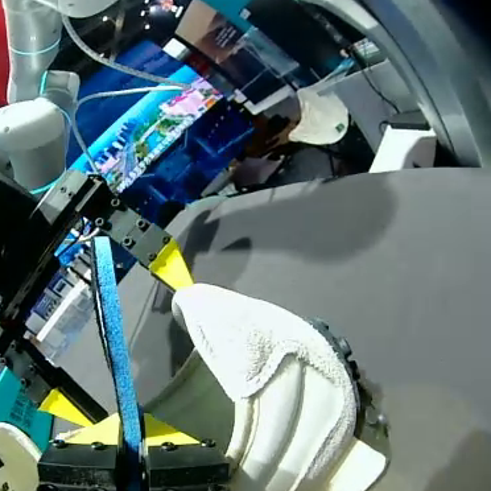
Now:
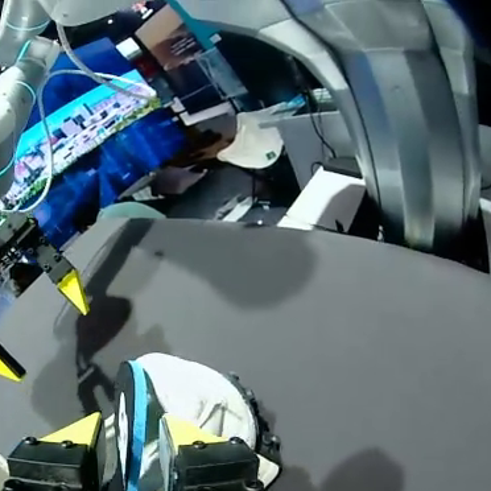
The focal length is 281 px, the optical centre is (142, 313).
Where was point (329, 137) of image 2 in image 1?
[387, 92]
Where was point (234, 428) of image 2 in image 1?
[321, 392]
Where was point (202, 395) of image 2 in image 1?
[264, 337]
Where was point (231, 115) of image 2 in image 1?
[293, 96]
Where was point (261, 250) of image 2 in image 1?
[339, 200]
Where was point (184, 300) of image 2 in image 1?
[265, 267]
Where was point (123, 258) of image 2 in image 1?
[203, 240]
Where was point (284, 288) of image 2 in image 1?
[371, 234]
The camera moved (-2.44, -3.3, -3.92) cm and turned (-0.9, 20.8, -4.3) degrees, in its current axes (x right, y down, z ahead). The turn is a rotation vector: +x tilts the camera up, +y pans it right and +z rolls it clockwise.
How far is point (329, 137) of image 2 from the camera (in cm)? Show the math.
In image 1: (387, 92)
Lens distortion: too large to triangulate
Depth by eye ≈ 65.8 cm
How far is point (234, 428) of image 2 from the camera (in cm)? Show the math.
In image 1: (321, 392)
Lens distortion: too large to triangulate
Depth by eye ≈ 13.9 cm
